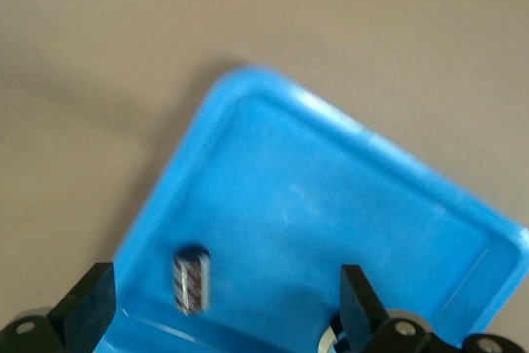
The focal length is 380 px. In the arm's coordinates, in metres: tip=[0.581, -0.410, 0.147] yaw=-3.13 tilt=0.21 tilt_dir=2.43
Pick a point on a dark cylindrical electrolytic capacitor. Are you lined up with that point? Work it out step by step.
Dark cylindrical electrolytic capacitor: at (190, 260)
Spot straight below the gripper: (209, 177)
Offset right in the image ≈ -0.019 m
Offset up in the image ≈ -0.059 m
Image right, in the arm's axes = (cos(yaw), sin(yaw)) = (cos(-3.13), sin(-3.13)) = (-1.000, -0.012)
Image up, in the arm's axes = (-sin(yaw), cos(yaw)) = (0.012, -1.000)
Move = offset right · image right + offset up · image up = -0.019 · (-1.000, -0.012) + (-0.059) · (0.012, -1.000) = (0.018, 0.059) m
New position = tip + move = (0.581, -0.410) + (0.018, 0.059) = (0.599, -0.351) m
Distance to move = √(0.018² + 0.059²) = 0.062 m
Lined up (within 0.02 m)? 0.062 ≥ 0.02, so no
